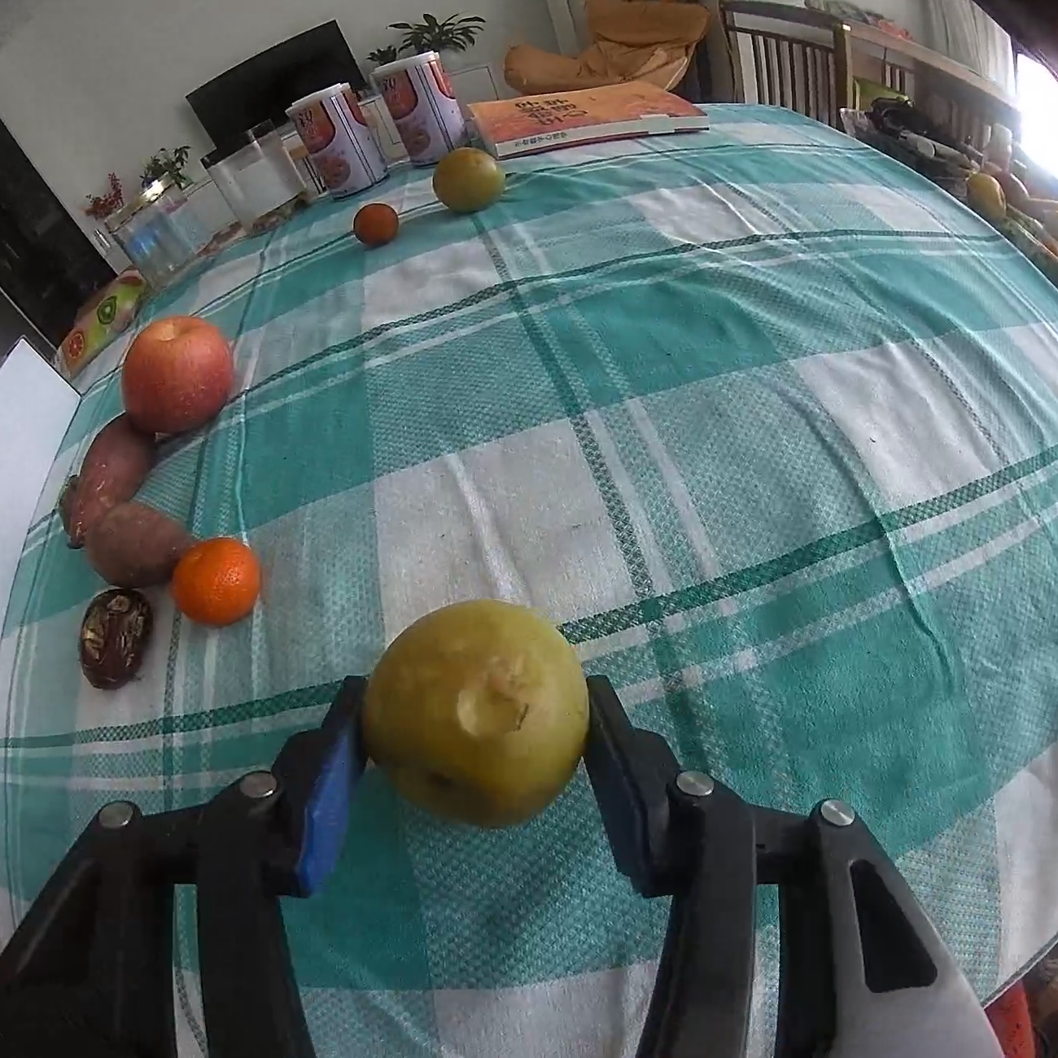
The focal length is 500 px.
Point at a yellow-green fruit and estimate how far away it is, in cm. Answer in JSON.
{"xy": [476, 713], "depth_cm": 8.9}
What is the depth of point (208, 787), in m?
0.142
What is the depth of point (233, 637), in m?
0.170
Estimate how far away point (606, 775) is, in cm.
8.8
